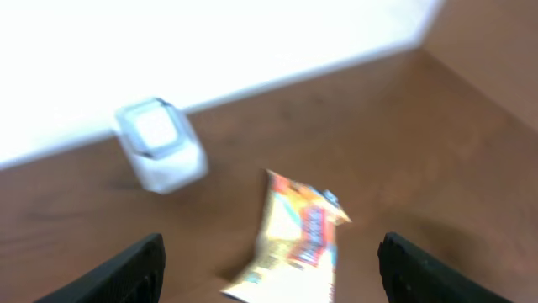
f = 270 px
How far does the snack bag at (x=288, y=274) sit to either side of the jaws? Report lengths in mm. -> right 21 mm
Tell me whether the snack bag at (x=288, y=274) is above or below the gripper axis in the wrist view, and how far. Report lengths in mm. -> down 198 mm
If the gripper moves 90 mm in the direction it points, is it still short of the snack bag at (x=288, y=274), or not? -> yes
